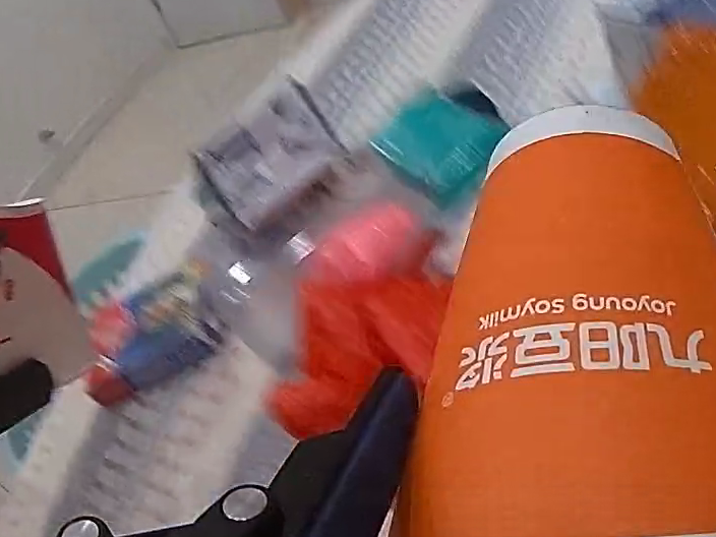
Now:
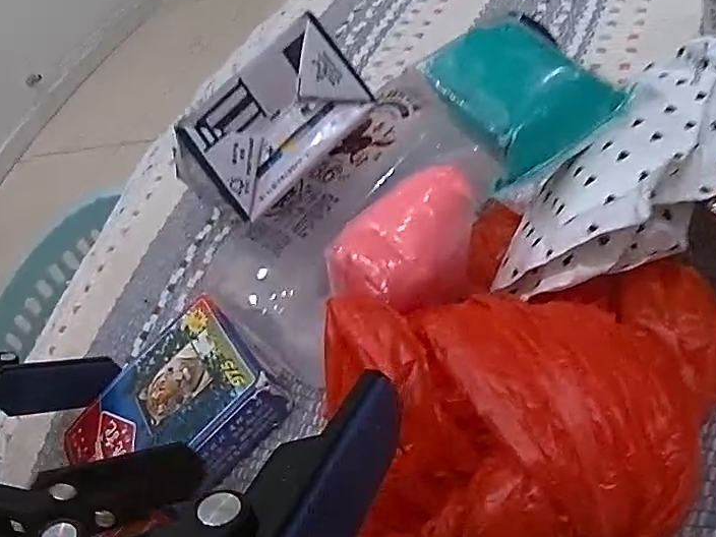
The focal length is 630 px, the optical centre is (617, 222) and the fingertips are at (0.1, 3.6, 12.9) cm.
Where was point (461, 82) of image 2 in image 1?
[397, 149]
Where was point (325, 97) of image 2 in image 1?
[307, 142]
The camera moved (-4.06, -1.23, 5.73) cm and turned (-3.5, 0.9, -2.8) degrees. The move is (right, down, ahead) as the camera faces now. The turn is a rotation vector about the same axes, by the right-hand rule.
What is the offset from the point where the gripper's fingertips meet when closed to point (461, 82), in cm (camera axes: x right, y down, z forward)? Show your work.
Match in image 1: (397, 149)
Lens distortion: too large to triangulate
Depth ~ 17.7 cm
Right of the camera ~ -4.6 cm
Down from the camera ~ -4.1 cm
From the fingertips = (right, down, depth) - fingertips = (-4.6, -4.1, 17.7) - (0.1, 3.6, 12.9) = (-4.7, -7.7, 4.8) cm
Between the fingers? no
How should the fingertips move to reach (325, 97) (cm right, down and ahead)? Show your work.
Match in image 1: (307, 142)
Lens distortion: too large to triangulate
Depth ~ 17.1 cm
Right of the camera ~ -8.7 cm
Down from the camera ~ -3.7 cm
From the fingertips = (right, down, depth) - fingertips = (-8.7, -3.7, 17.1) - (0.1, 3.6, 12.9) = (-8.8, -7.3, 4.2) cm
Between the fingers? no
